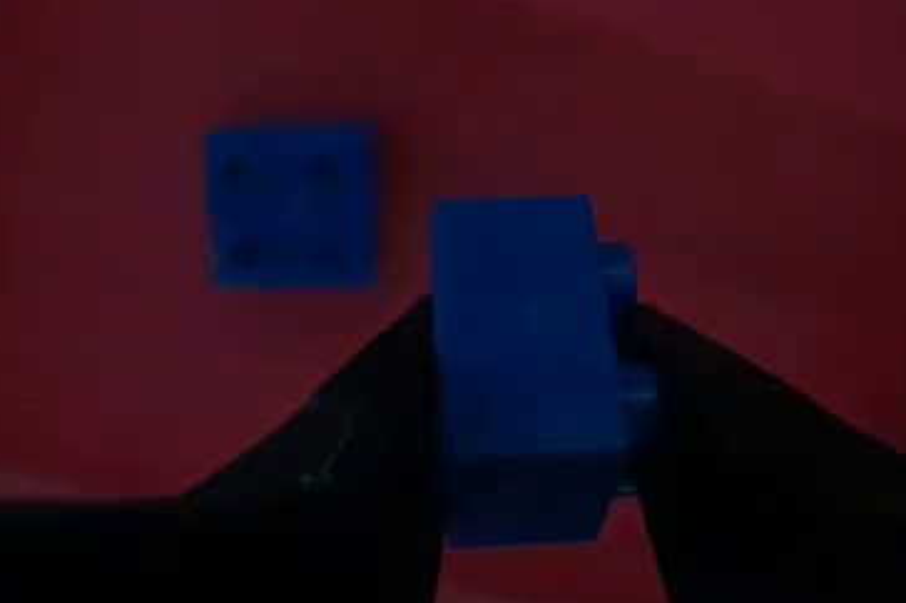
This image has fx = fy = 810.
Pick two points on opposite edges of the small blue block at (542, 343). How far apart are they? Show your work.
Real size ≈ 4.1 cm
Opposite edges: (532, 199), (557, 544)
Apparent size = √((557 - 532)² + (544 - 199)²) = 346 px
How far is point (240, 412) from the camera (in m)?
0.191
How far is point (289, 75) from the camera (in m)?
0.176
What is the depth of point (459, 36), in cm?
17.5
